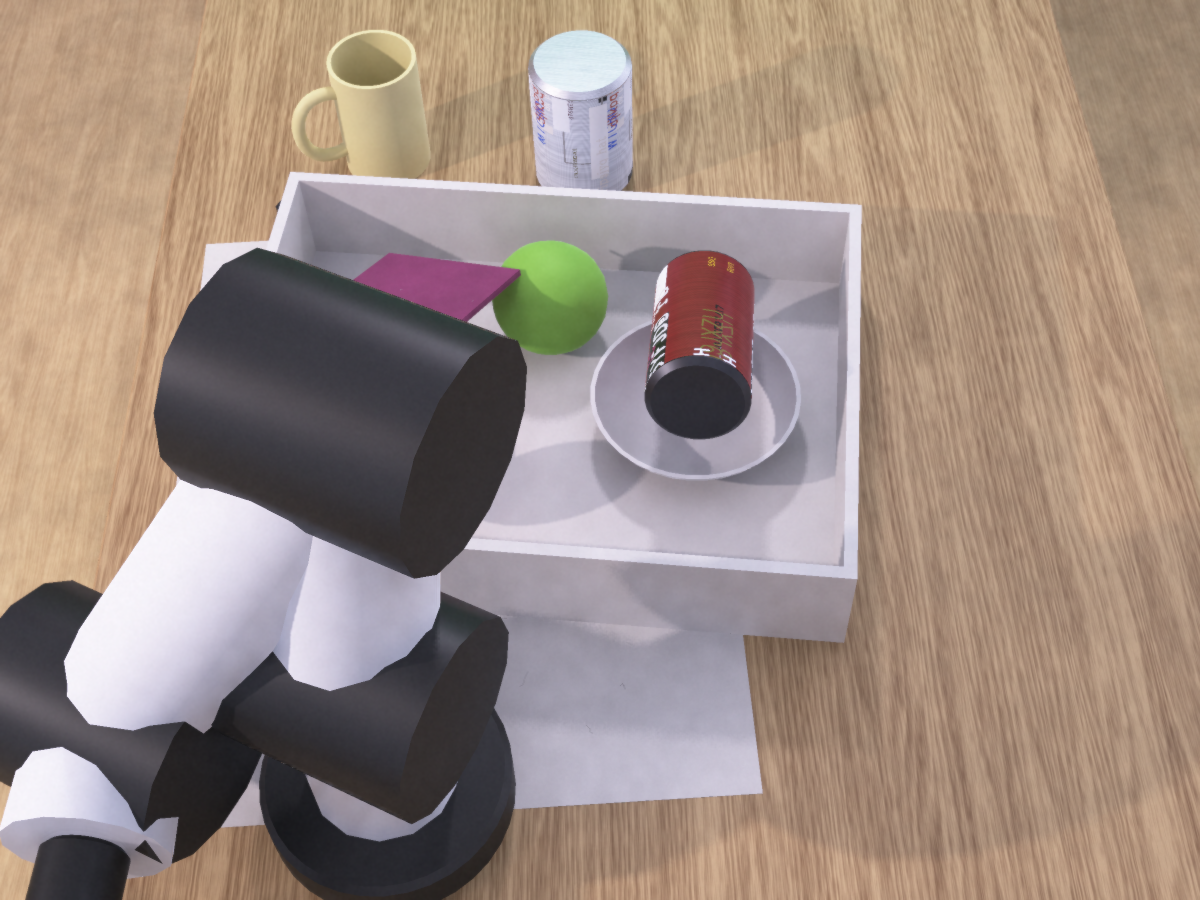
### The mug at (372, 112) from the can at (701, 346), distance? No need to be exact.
35 cm

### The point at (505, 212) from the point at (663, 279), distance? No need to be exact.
14 cm

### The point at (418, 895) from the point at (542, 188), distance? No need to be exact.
49 cm

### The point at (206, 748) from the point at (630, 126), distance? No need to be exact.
58 cm

